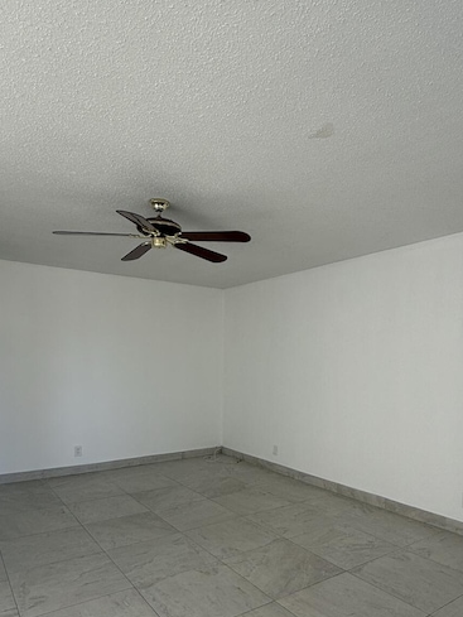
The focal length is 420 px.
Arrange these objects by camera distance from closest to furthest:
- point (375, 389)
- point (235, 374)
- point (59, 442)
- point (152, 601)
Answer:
point (152, 601)
point (375, 389)
point (59, 442)
point (235, 374)

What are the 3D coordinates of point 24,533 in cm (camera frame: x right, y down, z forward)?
(-170, 187, 332)

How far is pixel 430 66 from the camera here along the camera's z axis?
5.76 ft

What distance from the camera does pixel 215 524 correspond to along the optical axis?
3.48 m

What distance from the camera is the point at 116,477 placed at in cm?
503

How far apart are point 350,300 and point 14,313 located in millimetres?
3804

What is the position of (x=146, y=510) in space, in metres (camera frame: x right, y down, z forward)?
(-0.81, 1.97, 3.86)

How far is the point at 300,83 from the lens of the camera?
191 centimetres

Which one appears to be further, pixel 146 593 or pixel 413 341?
pixel 413 341

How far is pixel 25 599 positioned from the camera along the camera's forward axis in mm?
2327

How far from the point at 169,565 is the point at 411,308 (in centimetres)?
302

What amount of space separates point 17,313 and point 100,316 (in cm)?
93

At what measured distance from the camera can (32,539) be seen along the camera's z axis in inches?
126

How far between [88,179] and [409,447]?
3379 millimetres

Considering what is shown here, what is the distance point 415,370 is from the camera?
3.76 m

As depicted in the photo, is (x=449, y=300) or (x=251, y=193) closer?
(x=251, y=193)

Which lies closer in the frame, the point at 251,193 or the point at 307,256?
the point at 251,193

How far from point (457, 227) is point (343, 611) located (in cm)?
300

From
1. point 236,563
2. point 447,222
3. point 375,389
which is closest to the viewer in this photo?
point 236,563

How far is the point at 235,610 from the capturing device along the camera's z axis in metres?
2.15

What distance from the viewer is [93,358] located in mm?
5522

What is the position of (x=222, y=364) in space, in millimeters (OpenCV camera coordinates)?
(-108, 924, 6518)

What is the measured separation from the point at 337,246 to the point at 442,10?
2.70 meters
